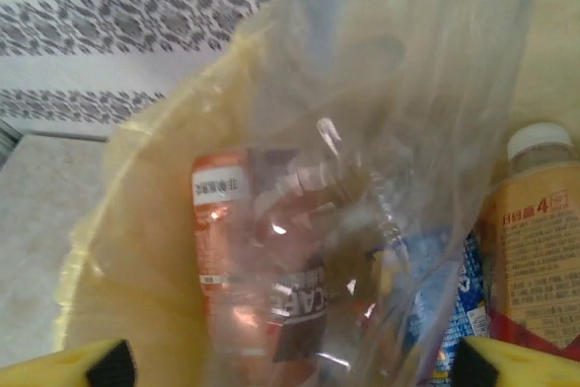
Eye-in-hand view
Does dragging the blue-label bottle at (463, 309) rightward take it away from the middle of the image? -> yes
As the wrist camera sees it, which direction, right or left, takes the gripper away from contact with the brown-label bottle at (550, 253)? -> left
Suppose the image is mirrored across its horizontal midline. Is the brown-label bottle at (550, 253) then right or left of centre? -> right
